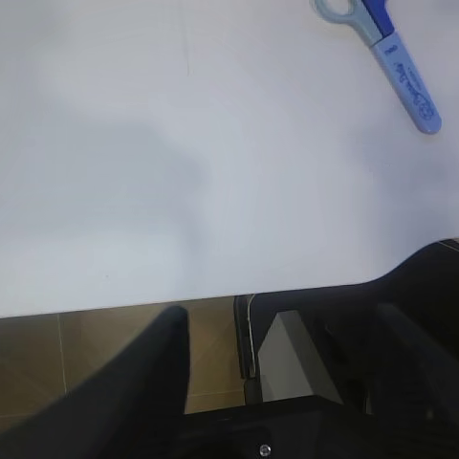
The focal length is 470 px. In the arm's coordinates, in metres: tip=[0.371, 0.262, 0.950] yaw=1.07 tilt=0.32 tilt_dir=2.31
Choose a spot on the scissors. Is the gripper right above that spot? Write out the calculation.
Scissors: at (367, 16)
Spot straight below the gripper: (245, 245)
Offset right in the image ~ 0.076 m
Offset up in the image ~ 0.145 m
Image right, in the arm's axes = (cos(yaw), sin(yaw)) = (cos(1.07), sin(1.07)) = (0.480, 0.877)
Image up, in the arm's axes = (-sin(yaw), cos(yaw)) = (-0.877, 0.480)
Move = offset right * image right + offset up * image up = 0.076 * (0.480, 0.877) + 0.145 * (-0.877, 0.480) = (-0.091, 0.136) m
New position = tip + move = (0.371, 0.262) + (-0.091, 0.136) = (0.280, 0.398) m
Length of the move = sqrt((-0.091)**2 + 0.136**2) = 0.164 m
Lined up (within 0.02 m)? 0.164 >= 0.02, so no
